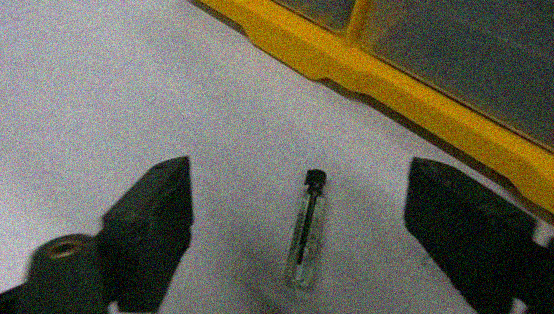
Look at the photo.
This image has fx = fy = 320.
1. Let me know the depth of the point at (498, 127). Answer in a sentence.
The point at (498, 127) sits about 5.6 in away.
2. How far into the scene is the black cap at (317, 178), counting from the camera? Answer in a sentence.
It's 5.7 in away.
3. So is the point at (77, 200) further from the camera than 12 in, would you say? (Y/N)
N
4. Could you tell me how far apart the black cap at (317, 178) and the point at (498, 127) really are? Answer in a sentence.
I get 3.3 in.
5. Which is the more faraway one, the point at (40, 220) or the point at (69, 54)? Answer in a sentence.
That's the point at (69, 54).
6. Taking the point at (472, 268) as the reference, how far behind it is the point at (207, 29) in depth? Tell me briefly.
Approximately 5.4 in.
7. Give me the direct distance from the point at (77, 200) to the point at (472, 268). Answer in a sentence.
I'd say 5.7 in.
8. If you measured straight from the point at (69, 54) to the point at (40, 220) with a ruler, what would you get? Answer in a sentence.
The distance is about 4.2 in.
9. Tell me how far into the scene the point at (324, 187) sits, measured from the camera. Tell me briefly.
Roughly 5.9 in.
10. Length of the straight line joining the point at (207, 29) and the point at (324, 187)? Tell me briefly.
roughly 5.3 in
